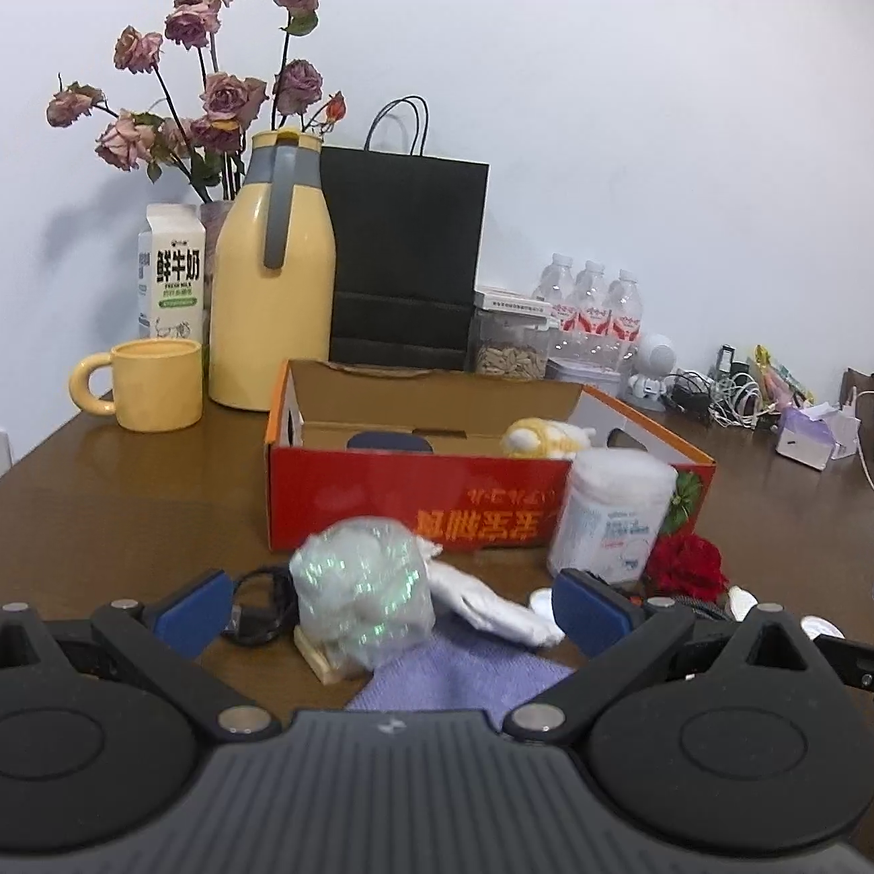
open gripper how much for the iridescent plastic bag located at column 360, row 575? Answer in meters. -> Around 0.053 m across.
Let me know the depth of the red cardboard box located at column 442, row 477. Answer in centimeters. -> 28.8 cm from the camera.
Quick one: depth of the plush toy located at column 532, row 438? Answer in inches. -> Around 15.3 in.
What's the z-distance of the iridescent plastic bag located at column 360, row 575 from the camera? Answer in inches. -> Roughly 7.5 in from the viewpoint.
